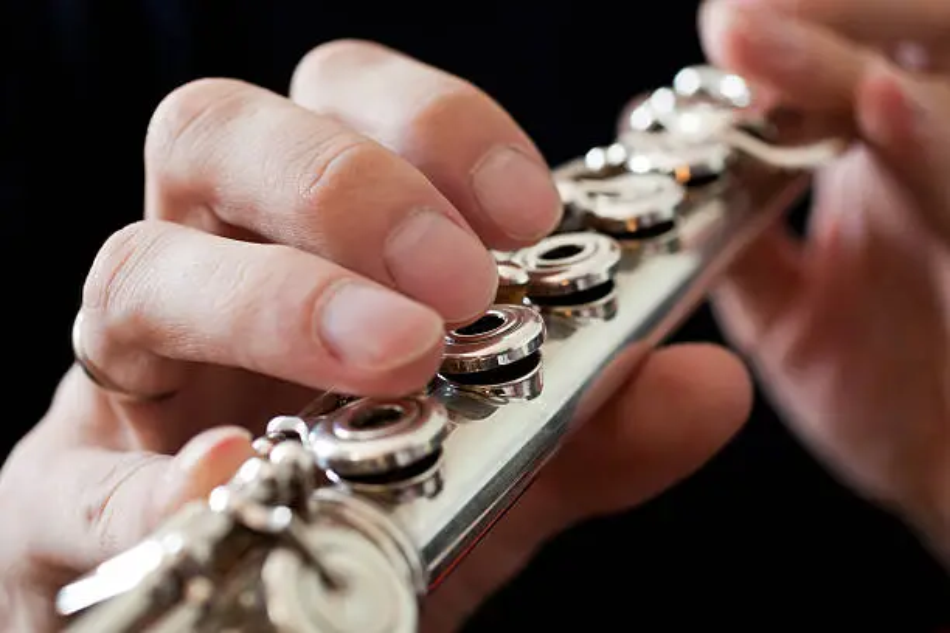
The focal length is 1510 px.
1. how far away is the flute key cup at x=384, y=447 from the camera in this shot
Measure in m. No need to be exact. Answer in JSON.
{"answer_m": 0.19}
